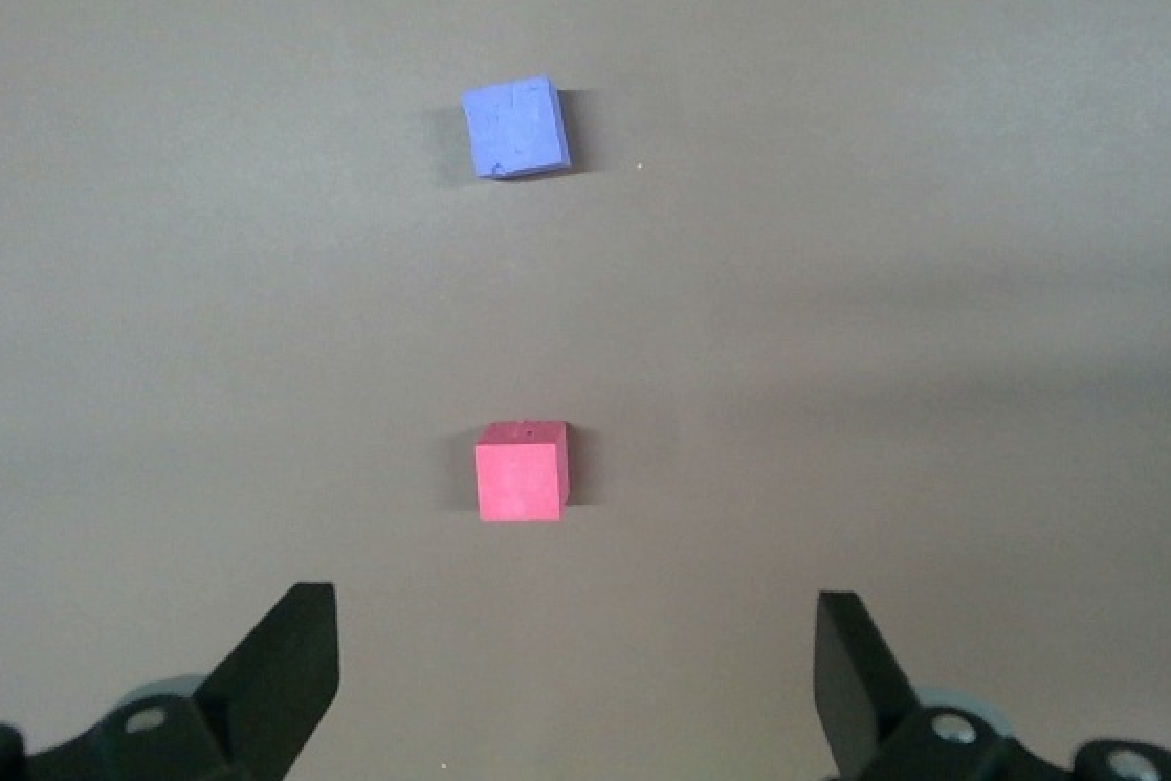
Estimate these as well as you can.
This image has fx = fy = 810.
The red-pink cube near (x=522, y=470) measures 3 inches across.
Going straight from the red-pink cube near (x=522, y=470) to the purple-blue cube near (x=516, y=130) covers 10 inches.
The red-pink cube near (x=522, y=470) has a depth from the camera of 23 inches.
